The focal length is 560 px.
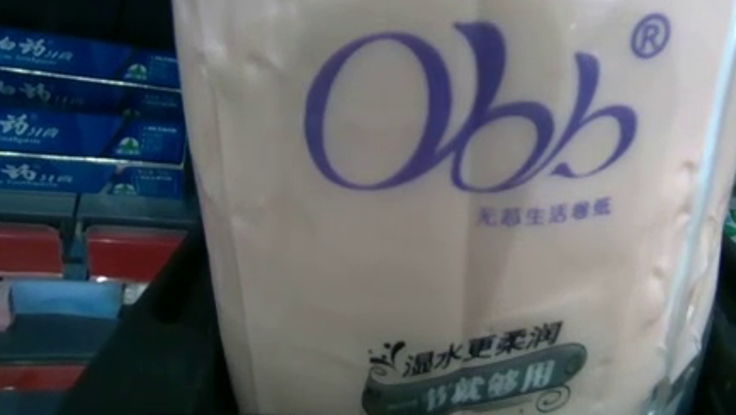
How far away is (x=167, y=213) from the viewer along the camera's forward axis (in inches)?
14.88

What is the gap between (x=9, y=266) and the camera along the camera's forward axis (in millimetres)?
373

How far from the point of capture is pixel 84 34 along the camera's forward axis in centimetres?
44.0

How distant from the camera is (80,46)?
0.367 m

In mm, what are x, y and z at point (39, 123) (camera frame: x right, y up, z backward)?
(-193, 50, -336)

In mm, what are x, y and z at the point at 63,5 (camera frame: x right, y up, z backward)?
(-239, 159, -443)

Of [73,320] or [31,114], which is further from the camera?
[73,320]

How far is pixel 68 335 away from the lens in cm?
72.2

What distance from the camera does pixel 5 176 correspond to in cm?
34.2

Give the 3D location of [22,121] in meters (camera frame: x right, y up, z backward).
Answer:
(-0.202, 0.051, -0.334)

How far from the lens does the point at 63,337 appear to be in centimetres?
72.1

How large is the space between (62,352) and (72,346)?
0.51 inches

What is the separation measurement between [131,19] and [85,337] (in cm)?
44.4

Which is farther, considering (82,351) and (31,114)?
(82,351)

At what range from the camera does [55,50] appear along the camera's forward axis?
36.1 centimetres

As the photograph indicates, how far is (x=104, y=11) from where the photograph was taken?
0.453 metres

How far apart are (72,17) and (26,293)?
0.404m

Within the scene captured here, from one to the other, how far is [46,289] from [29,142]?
0.443 m

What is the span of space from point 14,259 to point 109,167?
0.093 meters

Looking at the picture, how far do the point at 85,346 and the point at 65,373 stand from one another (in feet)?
0.124

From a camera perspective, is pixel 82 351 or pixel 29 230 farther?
pixel 82 351
